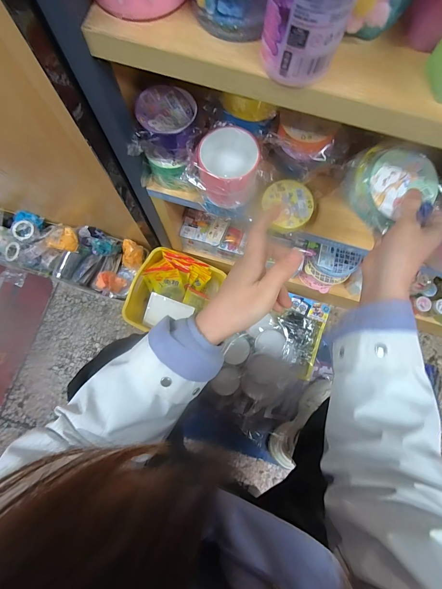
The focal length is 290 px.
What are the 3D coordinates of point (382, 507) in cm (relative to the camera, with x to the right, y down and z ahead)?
(13.4, 17.7, 24.2)

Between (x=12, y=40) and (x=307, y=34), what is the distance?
0.30m

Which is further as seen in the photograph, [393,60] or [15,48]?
[15,48]

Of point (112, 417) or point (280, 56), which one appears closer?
point (280, 56)

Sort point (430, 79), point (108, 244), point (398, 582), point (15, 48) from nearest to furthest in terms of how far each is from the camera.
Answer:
point (398, 582), point (430, 79), point (15, 48), point (108, 244)

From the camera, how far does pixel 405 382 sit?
0.28 metres

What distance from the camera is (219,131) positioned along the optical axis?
1.324ft

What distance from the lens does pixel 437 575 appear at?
19.9cm

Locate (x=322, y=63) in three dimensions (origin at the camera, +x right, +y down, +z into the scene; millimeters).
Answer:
(83, -188, 238)

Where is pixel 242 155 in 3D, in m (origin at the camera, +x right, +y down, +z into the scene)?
(0.032, -0.205, 0.430)

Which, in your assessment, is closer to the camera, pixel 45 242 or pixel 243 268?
pixel 243 268

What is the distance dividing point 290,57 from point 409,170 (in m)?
0.20

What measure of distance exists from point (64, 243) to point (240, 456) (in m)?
0.74

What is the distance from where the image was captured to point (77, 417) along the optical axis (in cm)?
28.8

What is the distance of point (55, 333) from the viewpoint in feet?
2.78

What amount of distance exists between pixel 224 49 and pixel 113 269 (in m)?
0.67

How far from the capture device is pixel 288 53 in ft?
0.75

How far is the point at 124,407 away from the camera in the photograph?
28.5cm

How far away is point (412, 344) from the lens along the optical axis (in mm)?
297

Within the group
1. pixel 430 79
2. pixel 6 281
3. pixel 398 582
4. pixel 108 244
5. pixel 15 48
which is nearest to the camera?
pixel 398 582

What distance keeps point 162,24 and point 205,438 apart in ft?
2.72

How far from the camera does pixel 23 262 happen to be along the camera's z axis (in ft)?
2.66

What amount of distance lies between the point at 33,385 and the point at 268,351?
65.6 centimetres
